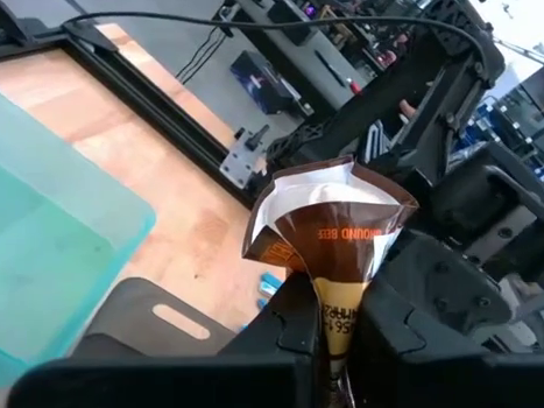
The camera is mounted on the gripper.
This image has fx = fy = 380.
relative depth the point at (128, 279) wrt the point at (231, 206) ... -29.5 cm
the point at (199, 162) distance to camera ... 60.5 cm
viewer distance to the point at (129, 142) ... 53.0 cm
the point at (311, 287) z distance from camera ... 8.4 cm
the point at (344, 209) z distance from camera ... 8.2 cm
